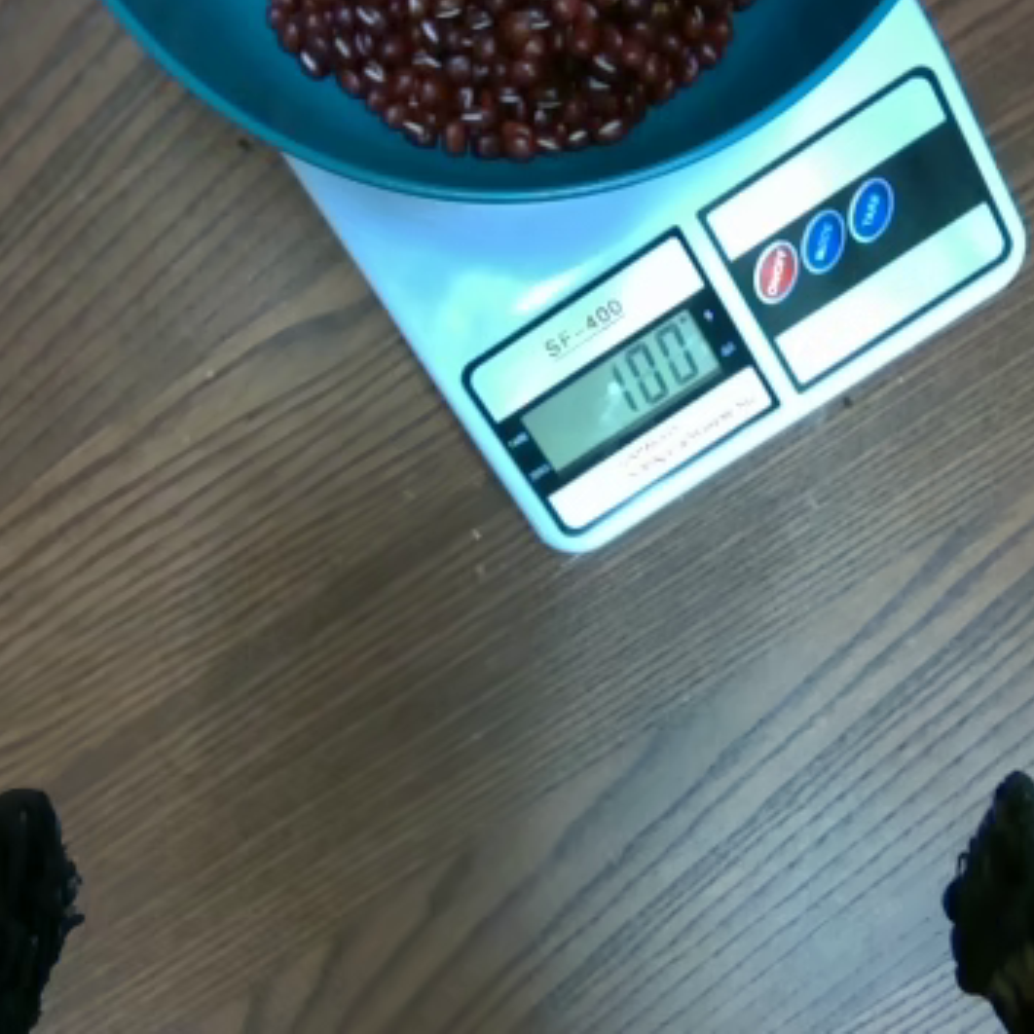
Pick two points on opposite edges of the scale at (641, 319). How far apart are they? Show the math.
Real size ≈ 15.2 cm
Edges: (427, 366), (941, 48)
Size in pixels = √((941 - 427)² + (366 - 48)²) = 604 px
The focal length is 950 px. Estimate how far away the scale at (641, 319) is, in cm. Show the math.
Depth = focal length × real size / size in pixels = 950 × 15.2 / 604 = 23.9 cm
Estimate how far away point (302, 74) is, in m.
0.21
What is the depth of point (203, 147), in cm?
25.8
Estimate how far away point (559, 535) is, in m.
0.26
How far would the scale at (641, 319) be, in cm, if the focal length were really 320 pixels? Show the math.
Depth = focal length × real size / size in pixels = 320 × 15.2 / 604 = 8.1 cm
